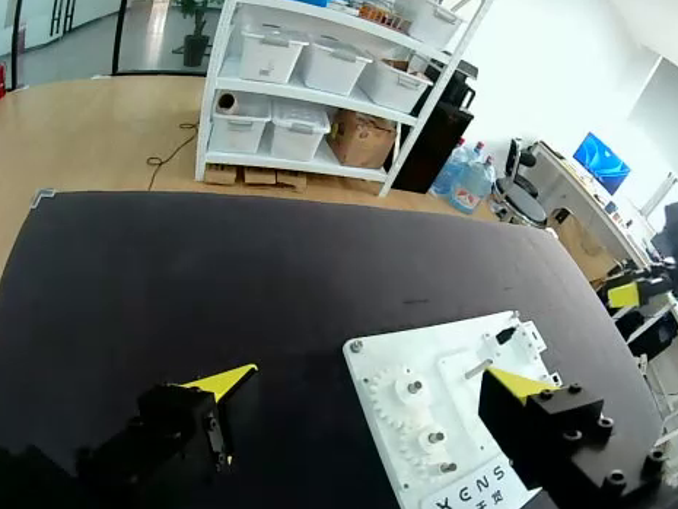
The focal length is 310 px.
Looking through the camera, the spot at x=522, y=495 is about 21cm away.
Comparing how far the spot at x=411, y=98 and the spot at x=355, y=499 are from the camera, the farther is the spot at x=411, y=98.
The offset in depth of the spot at x=449, y=3 relative to the spot at x=292, y=47 is 25cm.
The z-distance from the camera to the spot at x=502, y=484 is 22cm.
Measured in 3D, the distance from the spot at x=449, y=3 to the spot at x=411, y=98 is 78cm.
The distance from the camera to the spot at x=413, y=120 is 146cm.
